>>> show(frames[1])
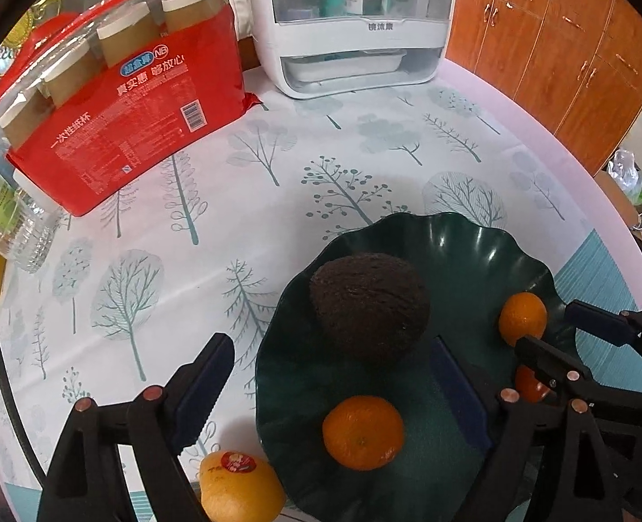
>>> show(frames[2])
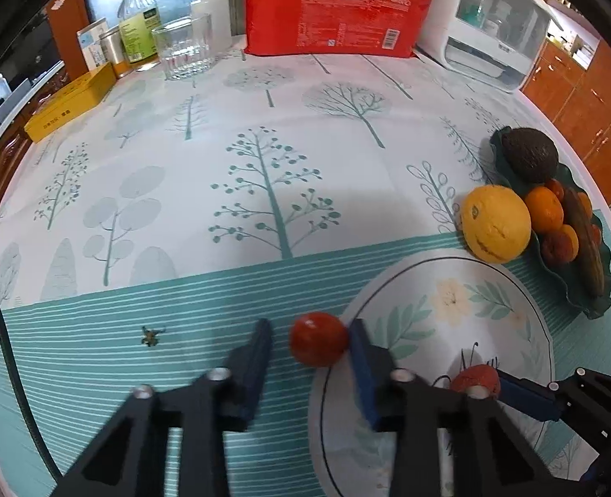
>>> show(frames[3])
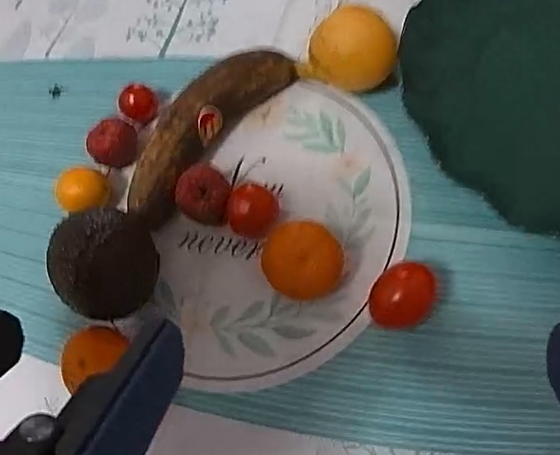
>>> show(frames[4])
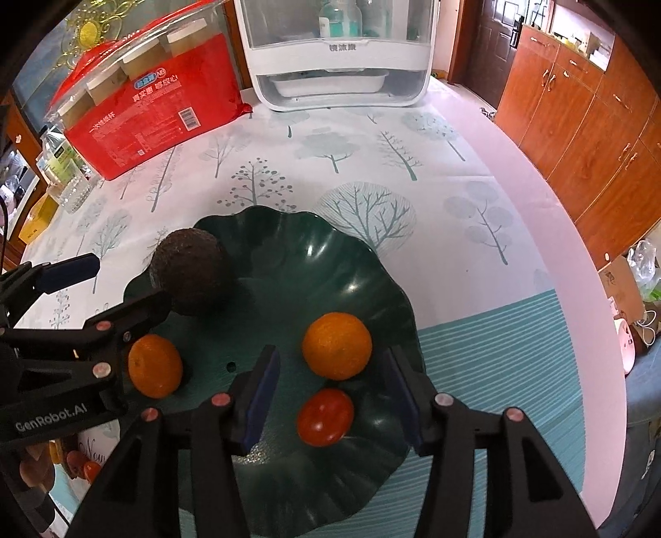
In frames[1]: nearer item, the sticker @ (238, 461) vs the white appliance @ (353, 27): the sticker
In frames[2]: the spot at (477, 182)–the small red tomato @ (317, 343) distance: 21 centimeters
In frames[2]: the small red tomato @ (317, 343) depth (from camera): 11 centimeters
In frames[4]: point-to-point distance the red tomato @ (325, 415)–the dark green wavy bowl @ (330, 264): 10 centimeters
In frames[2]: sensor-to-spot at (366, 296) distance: 14 centimeters
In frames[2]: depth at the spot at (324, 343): 11 centimeters
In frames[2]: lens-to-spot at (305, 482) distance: 9 centimeters
